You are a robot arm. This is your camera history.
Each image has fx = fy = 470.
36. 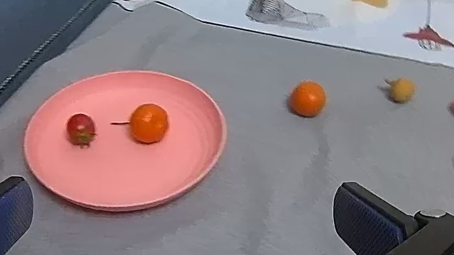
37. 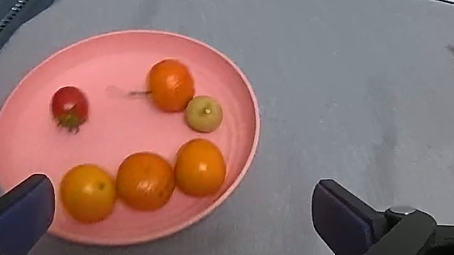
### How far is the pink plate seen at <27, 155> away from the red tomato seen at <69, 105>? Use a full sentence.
Taking depth into account, the pink plate seen at <27, 155> and the red tomato seen at <69, 105> are 5.1 cm apart.

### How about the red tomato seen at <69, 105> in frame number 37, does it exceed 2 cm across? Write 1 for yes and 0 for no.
1

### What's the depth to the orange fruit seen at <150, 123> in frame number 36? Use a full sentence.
Measured from the camera, the orange fruit seen at <150, 123> in frame number 36 is 45.6 cm away.

